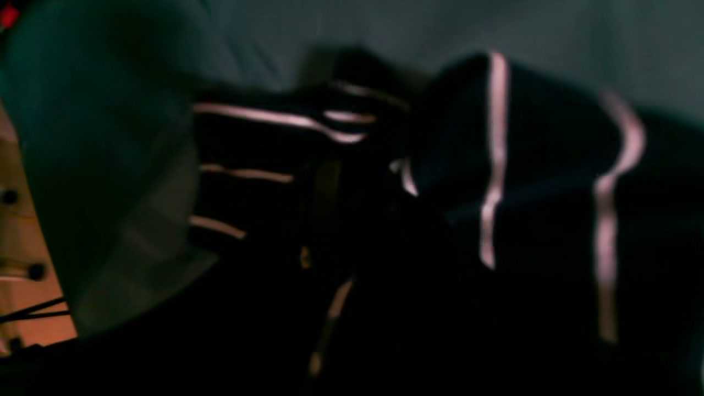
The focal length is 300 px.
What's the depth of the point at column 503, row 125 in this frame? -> 127 millimetres.
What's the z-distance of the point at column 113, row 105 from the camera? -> 182 millimetres.
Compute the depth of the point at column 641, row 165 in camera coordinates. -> 114 millimetres.
